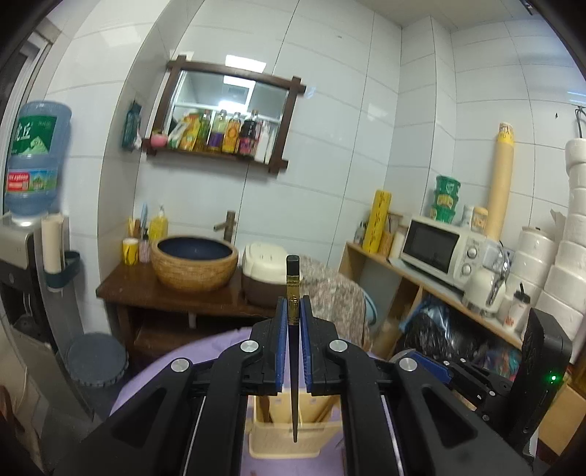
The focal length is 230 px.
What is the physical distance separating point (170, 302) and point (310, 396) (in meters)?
0.608

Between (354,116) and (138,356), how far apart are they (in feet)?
5.690

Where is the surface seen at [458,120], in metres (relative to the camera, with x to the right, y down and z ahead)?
(1.091, -0.829, 1.008)

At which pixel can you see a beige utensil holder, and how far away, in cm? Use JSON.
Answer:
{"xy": [285, 436], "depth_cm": 23.9}

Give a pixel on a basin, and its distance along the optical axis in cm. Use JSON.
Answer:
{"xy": [194, 264], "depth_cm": 72.8}

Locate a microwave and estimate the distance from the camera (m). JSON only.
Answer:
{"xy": [439, 253], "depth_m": 0.867}

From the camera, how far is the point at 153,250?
743 millimetres

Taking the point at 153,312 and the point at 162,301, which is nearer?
the point at 162,301

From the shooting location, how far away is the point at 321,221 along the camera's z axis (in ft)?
4.352

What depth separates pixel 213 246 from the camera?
3.348 ft

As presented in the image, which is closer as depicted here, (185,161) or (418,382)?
(418,382)

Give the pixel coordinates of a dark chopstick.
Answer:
[293,278]

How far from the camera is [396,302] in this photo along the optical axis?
1.173 metres

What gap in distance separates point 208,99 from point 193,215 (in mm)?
624

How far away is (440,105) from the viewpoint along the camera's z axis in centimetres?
95.1

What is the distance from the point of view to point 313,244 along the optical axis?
135.4 centimetres

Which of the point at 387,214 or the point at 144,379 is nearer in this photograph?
the point at 144,379

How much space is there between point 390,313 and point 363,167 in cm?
91.4

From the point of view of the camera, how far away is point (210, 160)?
40.50 inches

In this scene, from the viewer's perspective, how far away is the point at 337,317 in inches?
36.93

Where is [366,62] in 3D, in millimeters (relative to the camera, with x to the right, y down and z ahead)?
(496, -1255, 1090)
